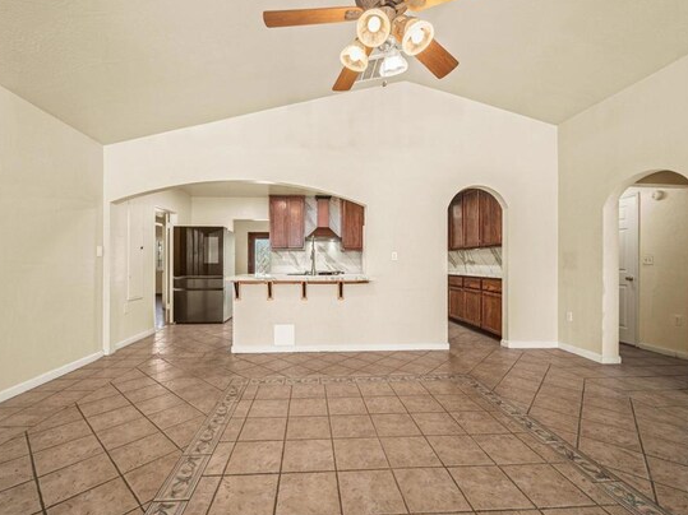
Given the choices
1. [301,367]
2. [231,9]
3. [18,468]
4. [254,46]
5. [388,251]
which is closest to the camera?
[18,468]

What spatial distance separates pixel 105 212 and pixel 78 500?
3.58 metres

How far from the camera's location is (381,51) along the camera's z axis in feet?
8.77

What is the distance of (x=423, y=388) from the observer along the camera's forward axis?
3034 mm

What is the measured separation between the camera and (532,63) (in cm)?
358

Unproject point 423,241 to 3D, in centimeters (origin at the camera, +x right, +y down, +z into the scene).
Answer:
(109, -21, 443)

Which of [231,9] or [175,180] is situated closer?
[231,9]

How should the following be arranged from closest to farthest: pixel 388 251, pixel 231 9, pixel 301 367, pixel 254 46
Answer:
pixel 231 9, pixel 254 46, pixel 301 367, pixel 388 251

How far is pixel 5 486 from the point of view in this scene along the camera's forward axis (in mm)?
1567

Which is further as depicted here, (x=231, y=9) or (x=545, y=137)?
(x=545, y=137)

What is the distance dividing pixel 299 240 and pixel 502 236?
348 cm

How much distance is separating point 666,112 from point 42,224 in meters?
6.30

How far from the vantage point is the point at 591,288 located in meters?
4.10

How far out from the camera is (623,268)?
4815mm

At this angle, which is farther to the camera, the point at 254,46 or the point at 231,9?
the point at 254,46

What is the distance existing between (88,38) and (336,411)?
348 cm

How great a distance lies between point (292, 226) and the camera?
6088mm

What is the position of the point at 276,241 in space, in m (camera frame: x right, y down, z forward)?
(-1.34, -0.30, 6.06)

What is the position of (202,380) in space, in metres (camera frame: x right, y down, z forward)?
(-1.47, 1.28, 3.13)

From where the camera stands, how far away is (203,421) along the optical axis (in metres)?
2.31

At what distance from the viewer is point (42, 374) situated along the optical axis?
298 cm

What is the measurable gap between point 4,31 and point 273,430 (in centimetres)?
337

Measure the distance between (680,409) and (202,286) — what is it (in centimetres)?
658
